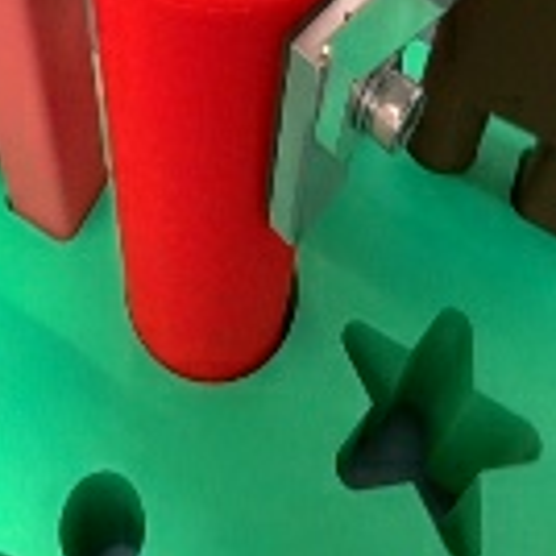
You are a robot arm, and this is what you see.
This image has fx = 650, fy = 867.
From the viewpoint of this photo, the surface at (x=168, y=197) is 0.139 m away.
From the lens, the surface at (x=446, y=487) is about 0.229 m away.
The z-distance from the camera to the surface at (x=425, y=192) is 0.221 m.
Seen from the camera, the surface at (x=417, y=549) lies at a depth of 0.172 m.
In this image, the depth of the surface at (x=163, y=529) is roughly 0.166 m.
